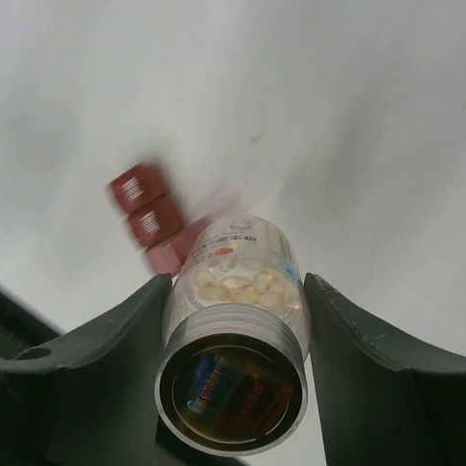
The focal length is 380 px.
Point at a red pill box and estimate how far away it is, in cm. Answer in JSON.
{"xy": [143, 183], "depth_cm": 27.9}
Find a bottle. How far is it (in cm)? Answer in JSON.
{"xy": [231, 390], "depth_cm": 10.2}
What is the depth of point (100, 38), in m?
0.29
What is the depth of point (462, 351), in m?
0.25
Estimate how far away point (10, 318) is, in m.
0.40
